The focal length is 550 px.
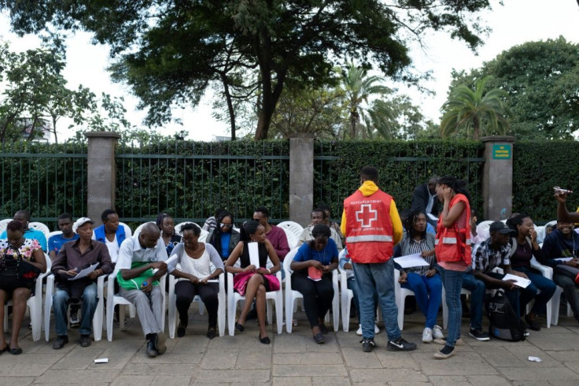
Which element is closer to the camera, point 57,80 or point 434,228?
point 434,228

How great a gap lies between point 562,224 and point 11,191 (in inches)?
336

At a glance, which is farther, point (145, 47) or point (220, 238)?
point (145, 47)

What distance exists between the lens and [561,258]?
6.80 m

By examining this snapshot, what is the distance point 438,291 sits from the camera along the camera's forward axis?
6.05 metres

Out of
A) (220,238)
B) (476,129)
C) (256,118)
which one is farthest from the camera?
(476,129)

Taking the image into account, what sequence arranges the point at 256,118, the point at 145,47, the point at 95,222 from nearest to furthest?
the point at 95,222, the point at 145,47, the point at 256,118

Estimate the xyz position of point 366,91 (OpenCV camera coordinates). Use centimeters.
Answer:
(430, -561, 3069)

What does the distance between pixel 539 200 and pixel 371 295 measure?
6.00 metres

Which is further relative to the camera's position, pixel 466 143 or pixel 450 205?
pixel 466 143

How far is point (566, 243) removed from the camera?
22.6 ft

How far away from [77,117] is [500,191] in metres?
13.8

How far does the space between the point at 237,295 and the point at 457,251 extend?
2430 millimetres

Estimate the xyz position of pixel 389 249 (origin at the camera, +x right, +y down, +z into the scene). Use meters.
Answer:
(0.98, 0.55, 5.39)

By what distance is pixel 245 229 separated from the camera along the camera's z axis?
6.42 m

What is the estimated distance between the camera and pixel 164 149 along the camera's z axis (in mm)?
9656

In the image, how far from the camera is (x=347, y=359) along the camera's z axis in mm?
5207

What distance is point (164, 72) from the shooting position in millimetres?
14344

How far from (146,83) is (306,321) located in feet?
37.8

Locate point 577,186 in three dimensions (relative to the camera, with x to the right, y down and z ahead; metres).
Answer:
(5.22, -0.12, 10.04)

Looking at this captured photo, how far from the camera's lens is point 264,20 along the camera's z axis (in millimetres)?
10562

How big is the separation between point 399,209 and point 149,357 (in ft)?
19.2

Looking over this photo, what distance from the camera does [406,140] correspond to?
9.95m
